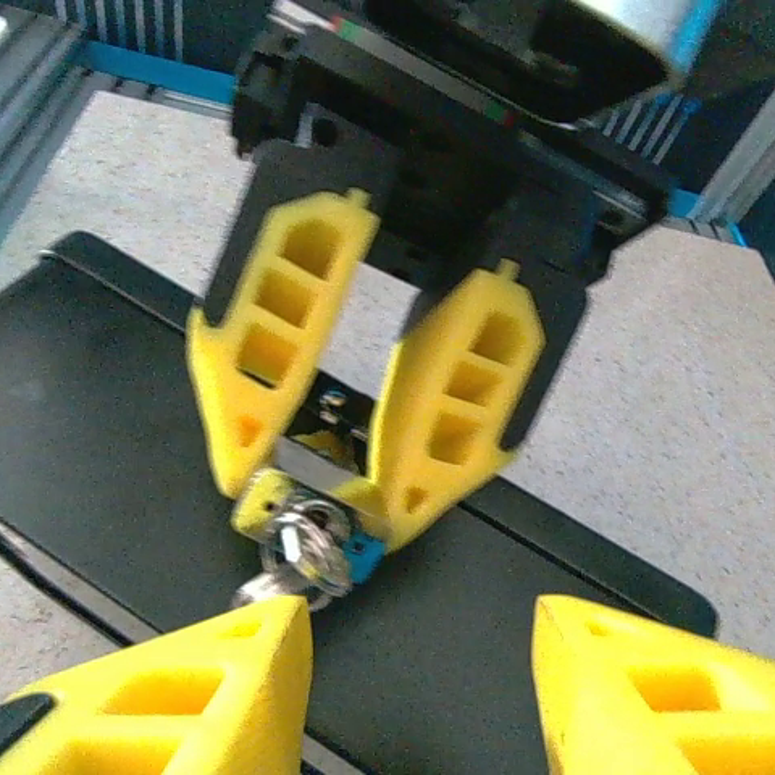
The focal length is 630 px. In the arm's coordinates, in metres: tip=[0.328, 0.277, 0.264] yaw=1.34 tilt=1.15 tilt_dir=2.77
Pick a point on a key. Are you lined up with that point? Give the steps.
Key: pixel (362, 559)
Where the gripper would land if lowered straight down: (335, 720)
Offset right in the picture ≈ -0.003 m
Offset up in the picture ≈ 0.024 m
Picture right, in the arm's axes = (cos(yaw), sin(yaw)) = (cos(1.34), sin(1.34)) = (0.229, 0.973)
Picture up, in the arm's axes = (-sin(yaw), cos(yaw)) = (-0.973, 0.229)
Move = offset right · picture right + offset up · picture up = -0.003 · (0.229, 0.973) + 0.024 · (-0.973, 0.229) = (-0.024, 0.003) m
New position = tip + move = (0.328, 0.277) + (-0.024, 0.003) = (0.304, 0.280) m
Length of the move = √((-0.024)² + 0.003²) = 0.024 m
Lined up (within 0.02 m)? 0.024 ≥ 0.02, so no
